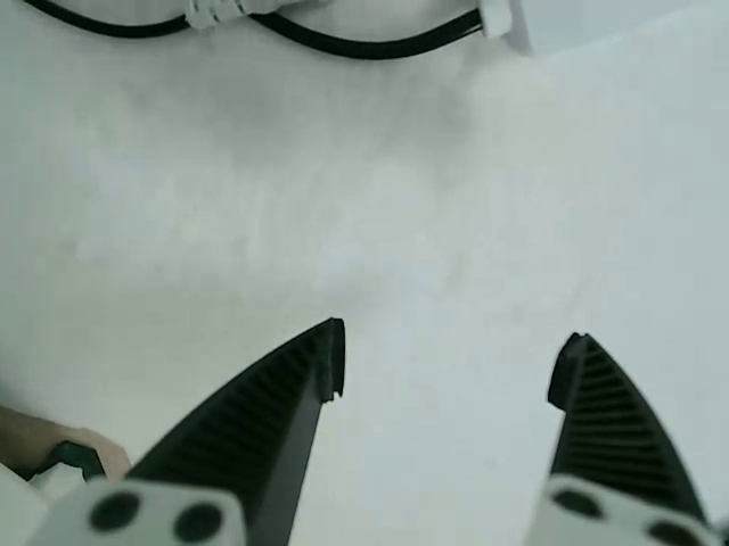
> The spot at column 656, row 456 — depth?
Approx. 8.4 centimetres
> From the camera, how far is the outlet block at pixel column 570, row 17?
Approx. 13.2 centimetres
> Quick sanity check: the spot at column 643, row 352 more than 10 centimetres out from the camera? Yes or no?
Yes
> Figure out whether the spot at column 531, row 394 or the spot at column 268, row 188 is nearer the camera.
The spot at column 268, row 188
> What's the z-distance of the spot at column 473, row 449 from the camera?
Approx. 21.9 centimetres
